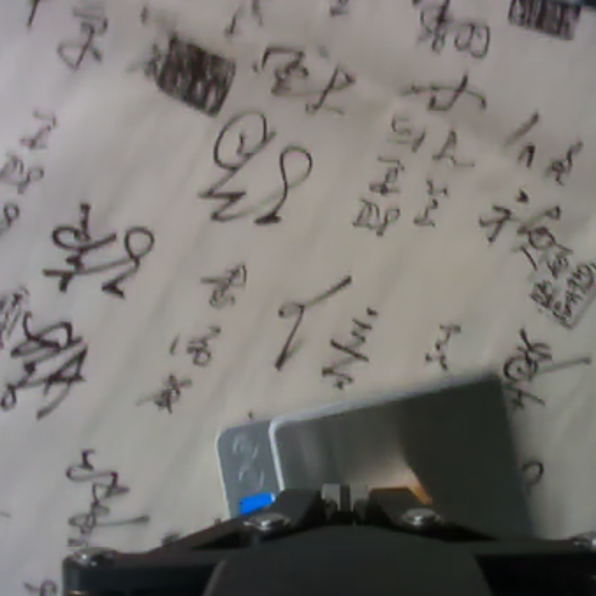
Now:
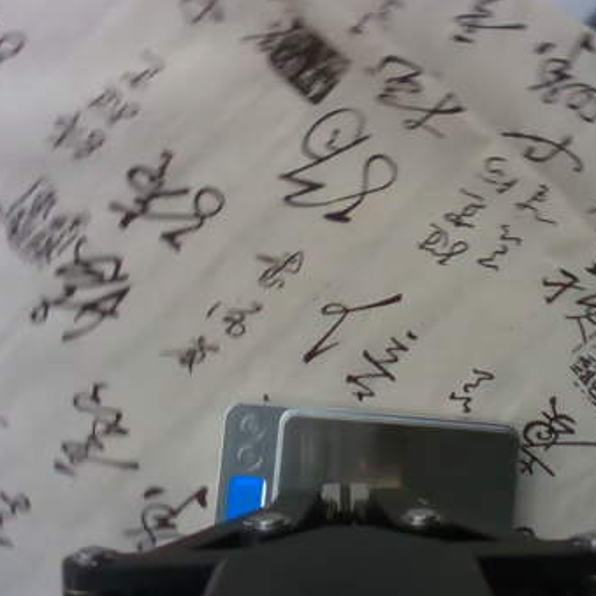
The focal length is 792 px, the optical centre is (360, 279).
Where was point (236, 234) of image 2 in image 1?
[175, 265]
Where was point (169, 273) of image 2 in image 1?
[120, 322]
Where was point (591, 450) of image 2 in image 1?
[572, 369]
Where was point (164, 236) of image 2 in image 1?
[105, 287]
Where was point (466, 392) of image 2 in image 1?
[439, 350]
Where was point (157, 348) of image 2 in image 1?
[131, 399]
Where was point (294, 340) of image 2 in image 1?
[261, 350]
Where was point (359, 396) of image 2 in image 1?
[339, 386]
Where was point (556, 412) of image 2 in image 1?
[529, 343]
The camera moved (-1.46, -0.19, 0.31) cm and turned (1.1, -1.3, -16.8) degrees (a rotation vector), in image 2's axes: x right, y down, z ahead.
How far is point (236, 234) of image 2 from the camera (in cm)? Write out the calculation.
In image 1: (175, 265)
Lens distortion: small
Corrected for the turn = (175, 265) rotated by (-1.1, 1.3, 16.8) degrees = (203, 230)
Shift in x = 203 - 236 = -33 px
Pixels from centre = 203 - 360 = -157 px
Depth = (focal length * move right - pixels from centre * move ahead) / shift = (792 * (-1.46) - (-157) * 0.31) / (-33) = (-1156.32 - (-48.67)) / (-33) = -1107.65 / (-33) = 33.6 cm
